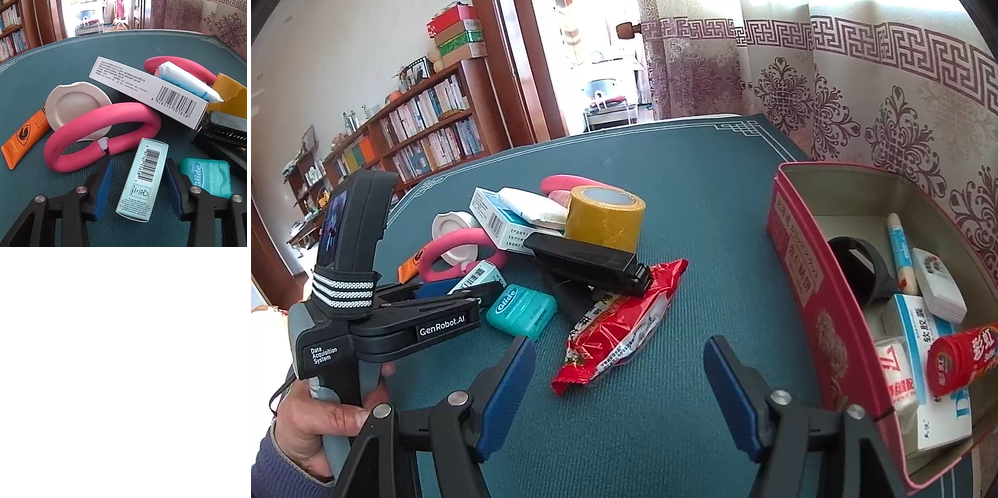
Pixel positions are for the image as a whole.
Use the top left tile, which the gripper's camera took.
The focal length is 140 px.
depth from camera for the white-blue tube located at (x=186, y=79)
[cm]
10.7 cm
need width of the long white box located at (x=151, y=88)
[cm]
2.4 cm
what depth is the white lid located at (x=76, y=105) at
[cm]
11.8 cm
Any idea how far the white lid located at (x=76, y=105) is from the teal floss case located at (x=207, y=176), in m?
0.129 m
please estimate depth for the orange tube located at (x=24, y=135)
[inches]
4.8 in
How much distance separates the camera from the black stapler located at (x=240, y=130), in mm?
102 mm
